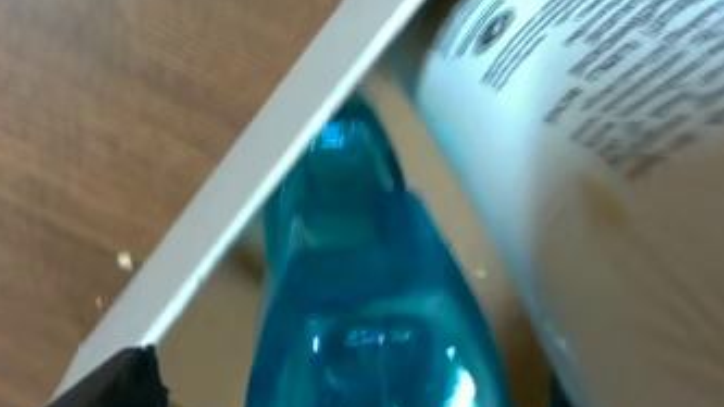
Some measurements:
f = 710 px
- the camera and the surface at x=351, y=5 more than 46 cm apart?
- No
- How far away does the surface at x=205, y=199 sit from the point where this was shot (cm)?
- Approximately 20.6 cm
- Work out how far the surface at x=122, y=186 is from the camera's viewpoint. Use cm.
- Approximately 21.8 cm
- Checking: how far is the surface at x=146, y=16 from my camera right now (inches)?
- Approximately 8.0 in
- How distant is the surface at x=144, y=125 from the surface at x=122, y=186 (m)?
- Approximately 0.021 m
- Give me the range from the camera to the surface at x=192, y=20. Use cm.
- Approximately 20.4 cm
